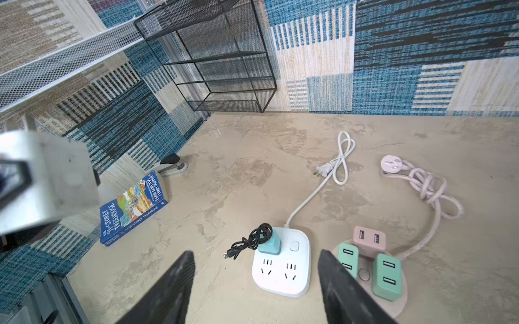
<question>If this photo were rotated 180 degrees, which side of the white square power strip at (282, 271) would the teal adapter at (386, 286) be on: left or right?</question>
<answer>Left</answer>
<question>To separate the white square power strip at (282, 271) from the teal adapter at (386, 286) by inserting the gripper between them, on which side of the teal adapter at (386, 286) does it enter in the image, left or right?</question>
<answer>Left</answer>
